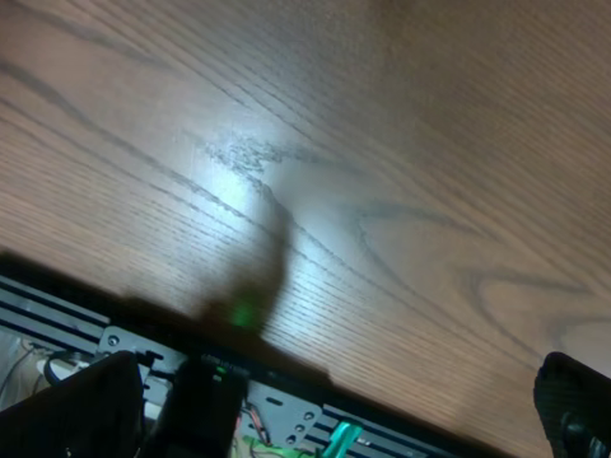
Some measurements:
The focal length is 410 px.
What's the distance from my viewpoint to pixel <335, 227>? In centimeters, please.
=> about 32.1 cm
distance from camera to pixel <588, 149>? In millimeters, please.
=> about 278 mm
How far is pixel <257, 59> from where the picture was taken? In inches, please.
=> about 10.6 in
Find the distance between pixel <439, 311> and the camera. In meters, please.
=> about 0.350 m
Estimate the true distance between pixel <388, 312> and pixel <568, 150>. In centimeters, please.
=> about 18.7 cm
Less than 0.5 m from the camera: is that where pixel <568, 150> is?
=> yes
